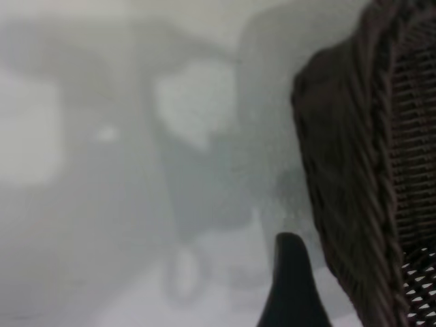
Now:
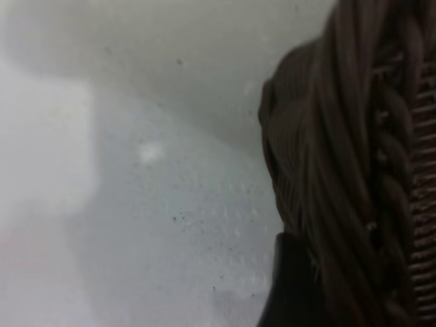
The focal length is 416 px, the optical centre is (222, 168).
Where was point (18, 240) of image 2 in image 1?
[134, 183]
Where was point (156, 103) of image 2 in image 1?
[224, 92]
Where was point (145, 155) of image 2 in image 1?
[216, 128]
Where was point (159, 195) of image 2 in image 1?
[224, 155]
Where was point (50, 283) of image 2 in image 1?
[153, 213]
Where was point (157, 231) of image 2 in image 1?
[222, 181]
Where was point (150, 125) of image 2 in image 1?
[220, 107]
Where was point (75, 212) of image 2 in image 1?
[170, 165]
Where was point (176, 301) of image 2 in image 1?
[234, 231]
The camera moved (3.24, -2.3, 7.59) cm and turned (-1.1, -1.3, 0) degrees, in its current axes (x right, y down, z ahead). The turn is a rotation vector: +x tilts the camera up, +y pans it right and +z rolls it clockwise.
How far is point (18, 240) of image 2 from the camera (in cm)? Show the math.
In image 1: (134, 183)
Lens distortion: small
Corrected for the turn = (134, 183) rotated by (1.1, 1.3, 0) degrees = (144, 175)
Parallax in x = 144 - 18 = 126 px
Pixels from centre = 144 - 222 = -78 px
Depth = (focal length × move right - pixels from centre × move ahead) / parallax = (416 × 3.24 - (-78) × 7.59) / 126 = (1347.84 - (-592.02)) / 126 = 1939.86 / 126 = 15.4 cm
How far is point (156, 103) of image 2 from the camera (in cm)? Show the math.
In image 1: (224, 92)
Lens distortion: small
Corrected for the turn = (224, 92) rotated by (1.1, 1.3, 0) degrees = (233, 84)
Parallax in x = 233 - 156 = 77 px
Pixels from centre = 233 - 222 = 11 px
Depth = (focal length × move right - pixels from centre × move ahead) / parallax = (416 × 3.24 - 11 × 7.59) / 77 = (1347.84 - 83.49) / 77 = 1264.35 / 77 = 16.4 cm
